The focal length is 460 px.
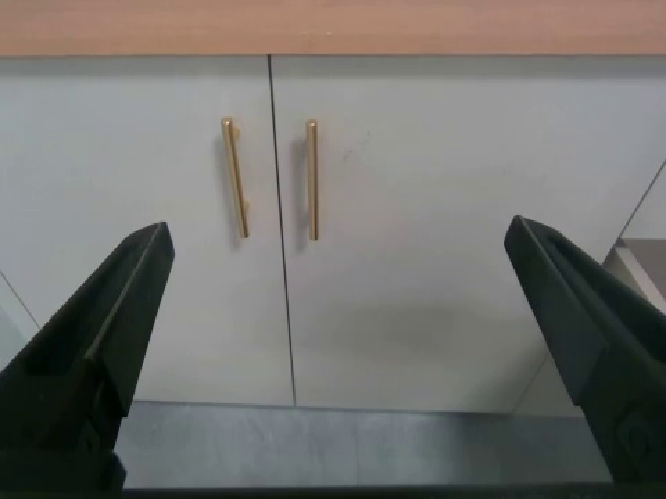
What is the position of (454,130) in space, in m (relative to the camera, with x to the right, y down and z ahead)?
(0.112, -0.110, 0.428)

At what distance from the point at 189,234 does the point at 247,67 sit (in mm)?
207

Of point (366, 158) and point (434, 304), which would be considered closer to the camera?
point (366, 158)

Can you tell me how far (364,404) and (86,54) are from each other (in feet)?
2.20

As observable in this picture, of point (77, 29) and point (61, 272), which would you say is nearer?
point (77, 29)

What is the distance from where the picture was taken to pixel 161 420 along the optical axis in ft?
2.81

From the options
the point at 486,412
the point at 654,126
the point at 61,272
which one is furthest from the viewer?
the point at 486,412

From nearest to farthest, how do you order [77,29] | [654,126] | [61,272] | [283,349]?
[77,29] → [654,126] → [61,272] → [283,349]

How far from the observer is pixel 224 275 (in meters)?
0.55

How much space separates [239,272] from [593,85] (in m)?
0.41

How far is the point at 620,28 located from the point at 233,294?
469 mm

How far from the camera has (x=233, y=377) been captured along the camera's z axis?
726 mm

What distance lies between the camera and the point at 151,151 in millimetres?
428

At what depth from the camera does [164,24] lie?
0.35 m

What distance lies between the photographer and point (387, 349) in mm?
680

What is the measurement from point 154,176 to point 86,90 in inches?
3.86

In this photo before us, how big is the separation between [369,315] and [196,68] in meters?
0.38

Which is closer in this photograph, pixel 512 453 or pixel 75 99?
pixel 75 99

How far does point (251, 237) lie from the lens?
511mm

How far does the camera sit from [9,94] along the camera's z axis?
1.260 feet

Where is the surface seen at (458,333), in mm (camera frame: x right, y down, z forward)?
(178, 119, 655)

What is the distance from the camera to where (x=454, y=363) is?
2.337 ft

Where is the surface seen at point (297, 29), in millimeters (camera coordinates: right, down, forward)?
(-28, -171, 354)
